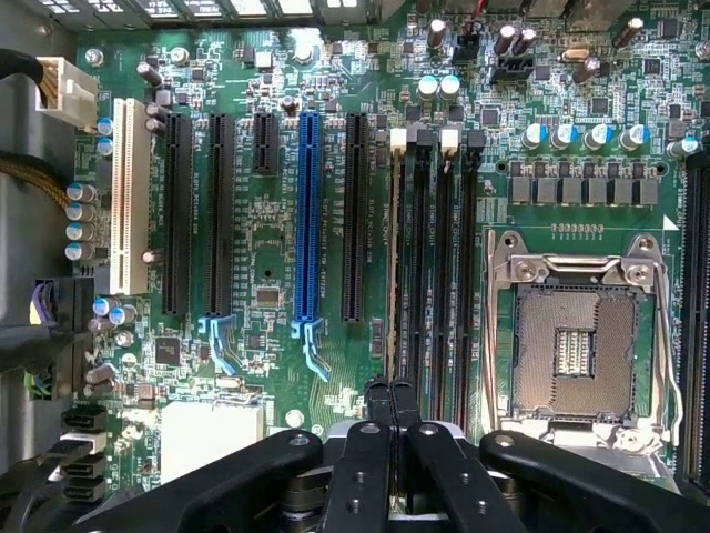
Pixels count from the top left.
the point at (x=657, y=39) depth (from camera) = 7.2 in
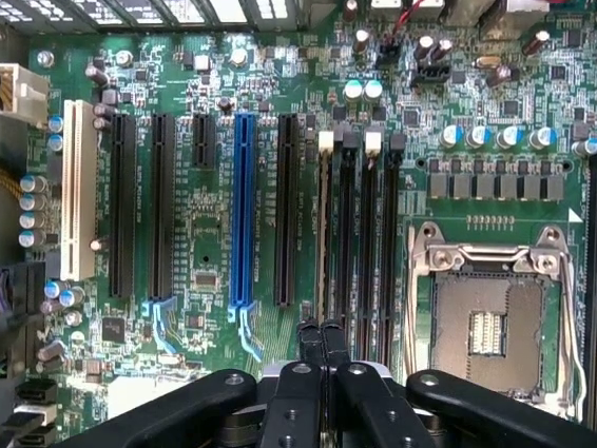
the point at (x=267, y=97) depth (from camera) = 7.9 in
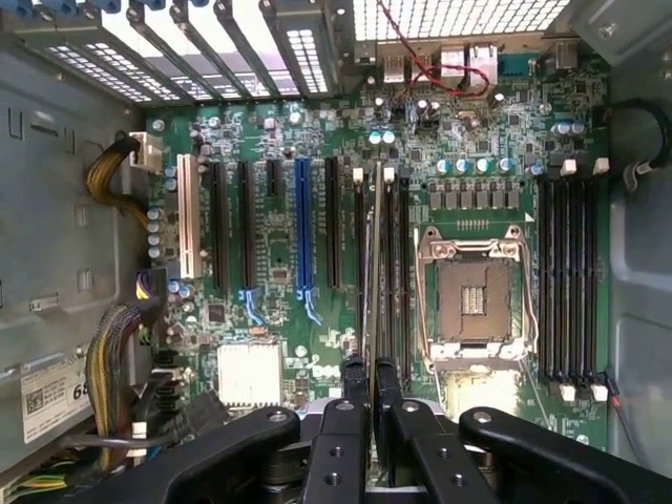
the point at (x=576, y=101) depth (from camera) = 10.9 in
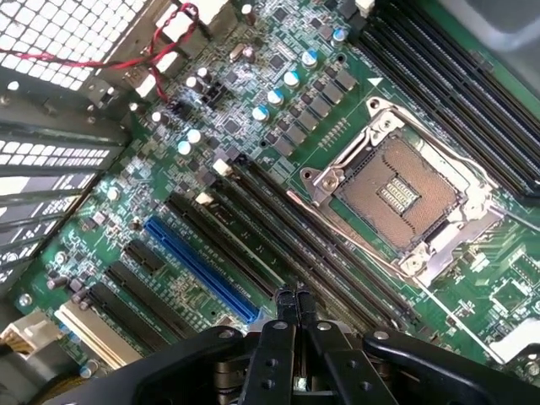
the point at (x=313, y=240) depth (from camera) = 8.0 in
